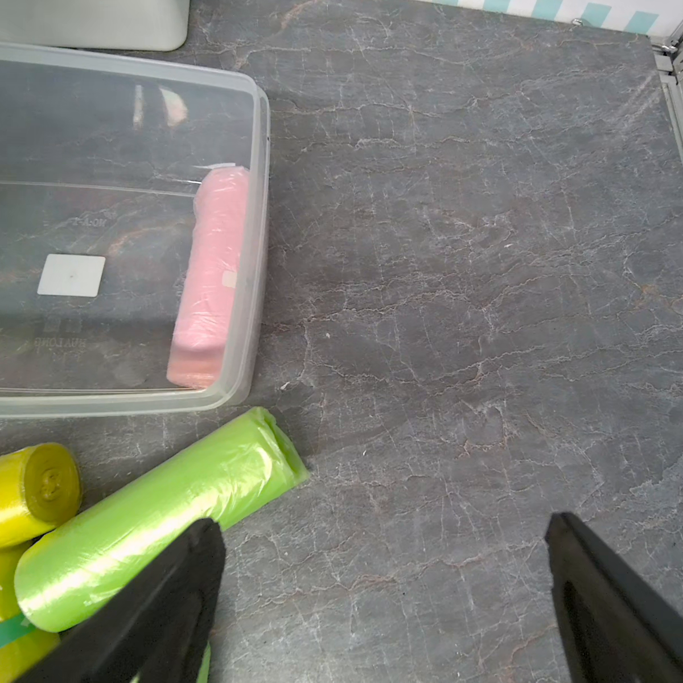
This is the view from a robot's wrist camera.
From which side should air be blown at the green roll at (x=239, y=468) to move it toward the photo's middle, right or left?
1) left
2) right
1
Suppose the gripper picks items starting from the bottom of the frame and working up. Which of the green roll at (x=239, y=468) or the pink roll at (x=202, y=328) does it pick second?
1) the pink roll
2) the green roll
1
